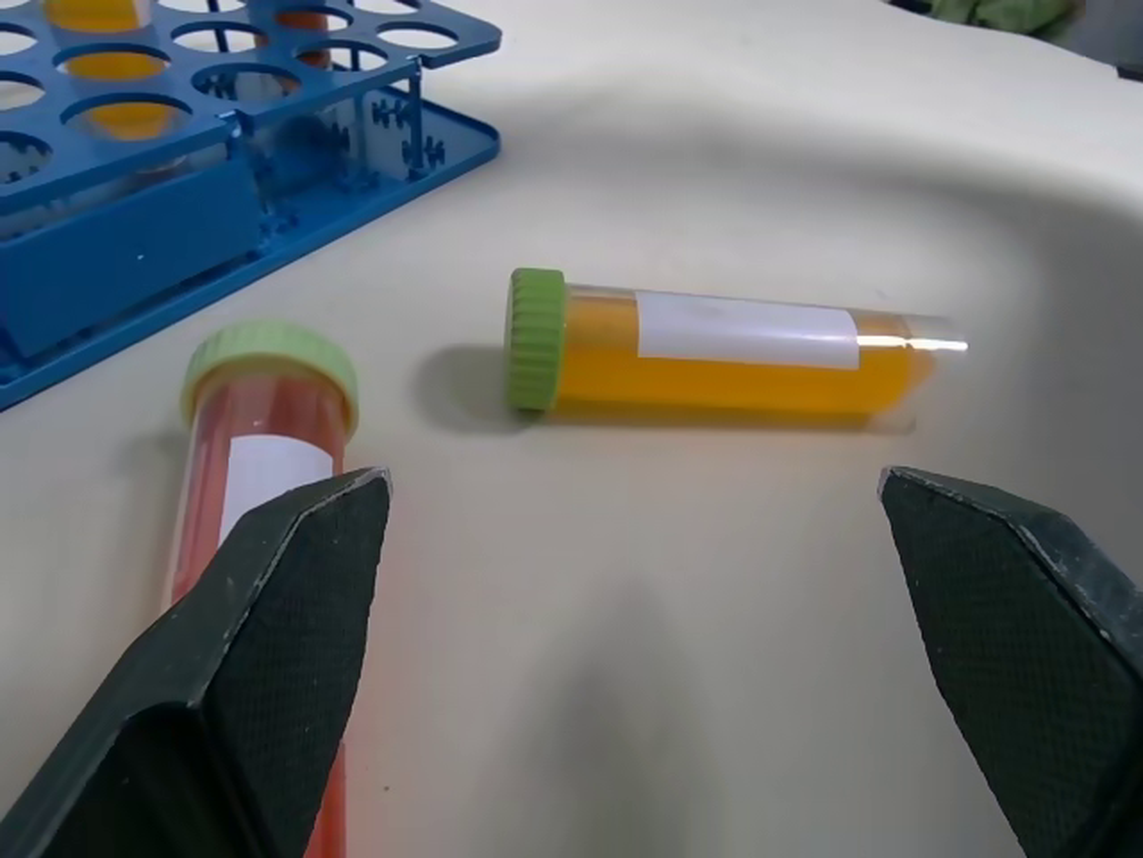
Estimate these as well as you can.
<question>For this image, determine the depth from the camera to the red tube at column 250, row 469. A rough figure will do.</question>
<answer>5 inches.</answer>
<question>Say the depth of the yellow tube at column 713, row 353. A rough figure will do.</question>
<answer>7 inches.</answer>
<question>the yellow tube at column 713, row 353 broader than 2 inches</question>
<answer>No.</answer>
